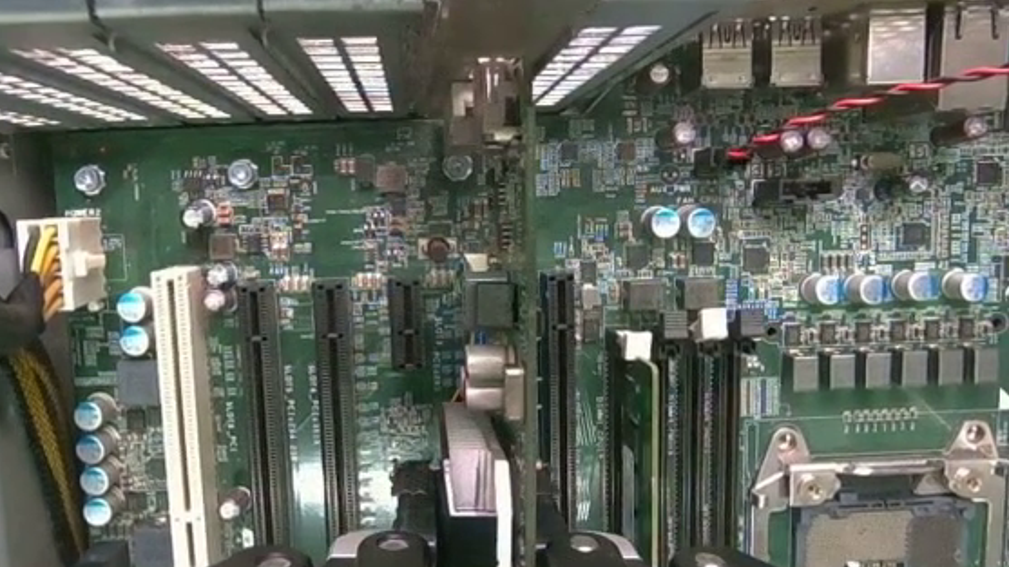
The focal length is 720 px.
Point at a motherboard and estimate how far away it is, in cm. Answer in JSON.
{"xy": [774, 357], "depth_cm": 20.4}
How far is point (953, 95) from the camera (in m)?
0.167
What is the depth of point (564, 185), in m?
0.197
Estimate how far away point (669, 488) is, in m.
0.204
